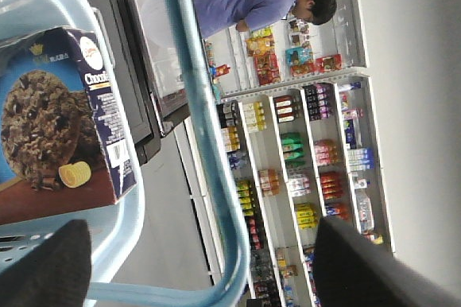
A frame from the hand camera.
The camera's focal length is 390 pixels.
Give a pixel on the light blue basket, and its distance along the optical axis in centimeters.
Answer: (122,219), 30 cm
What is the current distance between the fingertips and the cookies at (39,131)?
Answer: Around 20 cm.
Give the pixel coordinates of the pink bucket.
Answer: Not in the image.
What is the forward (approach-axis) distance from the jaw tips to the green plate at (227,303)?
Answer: Can't see any green plate.
